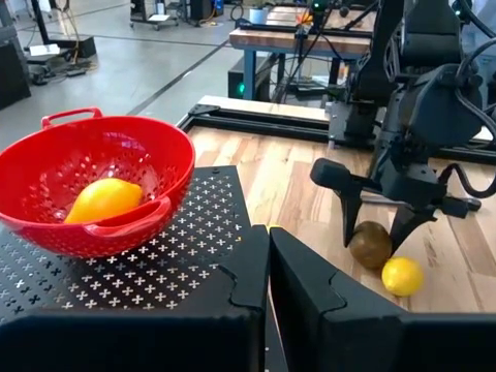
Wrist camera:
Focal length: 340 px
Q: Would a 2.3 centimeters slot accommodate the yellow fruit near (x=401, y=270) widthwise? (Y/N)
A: N
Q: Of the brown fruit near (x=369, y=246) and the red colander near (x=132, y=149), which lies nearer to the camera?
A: red colander
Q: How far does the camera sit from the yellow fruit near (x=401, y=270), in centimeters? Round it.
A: 39
